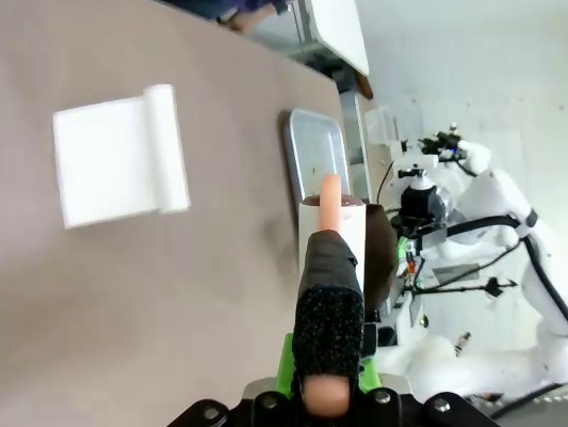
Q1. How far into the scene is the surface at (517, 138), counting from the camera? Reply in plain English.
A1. Around 322.8 cm.

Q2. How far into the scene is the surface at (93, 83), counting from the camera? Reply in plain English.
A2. Around 33.9 cm.

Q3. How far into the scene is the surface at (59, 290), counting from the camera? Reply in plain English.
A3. Around 28.8 cm.

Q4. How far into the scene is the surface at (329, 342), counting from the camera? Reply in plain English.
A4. Around 10.0 cm.

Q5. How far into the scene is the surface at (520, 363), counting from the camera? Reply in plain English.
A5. Around 73.6 cm.

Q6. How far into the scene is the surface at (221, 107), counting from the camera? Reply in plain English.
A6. Around 54.0 cm.

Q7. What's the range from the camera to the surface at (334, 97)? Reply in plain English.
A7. It's roughly 101.1 cm from the lens.

